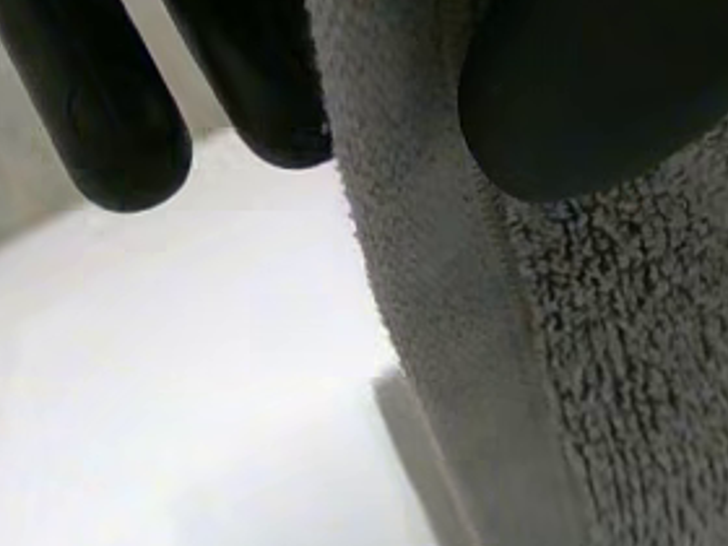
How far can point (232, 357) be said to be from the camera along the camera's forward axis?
1.632 feet

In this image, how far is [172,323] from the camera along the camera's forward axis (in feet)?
1.813

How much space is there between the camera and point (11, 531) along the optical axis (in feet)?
1.529

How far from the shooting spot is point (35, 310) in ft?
2.142

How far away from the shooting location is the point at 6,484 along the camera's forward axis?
49.9 centimetres

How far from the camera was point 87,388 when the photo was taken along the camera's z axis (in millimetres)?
538

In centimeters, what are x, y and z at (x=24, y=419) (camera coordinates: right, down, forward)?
(-17.3, 7.4, 54.0)

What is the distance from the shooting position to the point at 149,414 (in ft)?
1.602

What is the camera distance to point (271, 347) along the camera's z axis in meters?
0.488

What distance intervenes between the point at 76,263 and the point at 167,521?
0.307m

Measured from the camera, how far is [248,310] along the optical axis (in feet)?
1.726

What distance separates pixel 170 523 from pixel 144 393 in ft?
0.329

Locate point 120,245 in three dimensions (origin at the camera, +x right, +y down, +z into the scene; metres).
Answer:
(-0.159, -0.019, 0.681)

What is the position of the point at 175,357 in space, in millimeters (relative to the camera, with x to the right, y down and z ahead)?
(-93, 41, 522)
